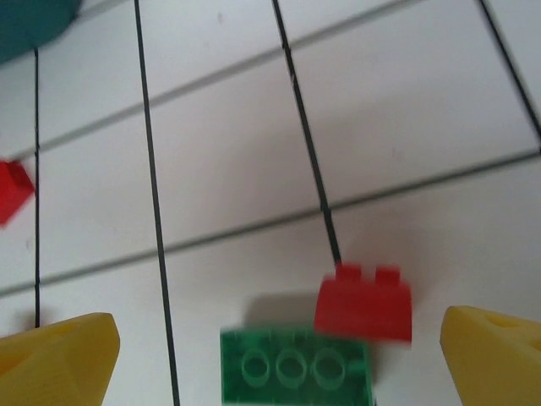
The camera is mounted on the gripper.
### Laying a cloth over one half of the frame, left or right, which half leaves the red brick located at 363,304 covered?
right

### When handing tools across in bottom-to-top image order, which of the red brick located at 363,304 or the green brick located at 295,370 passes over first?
the green brick

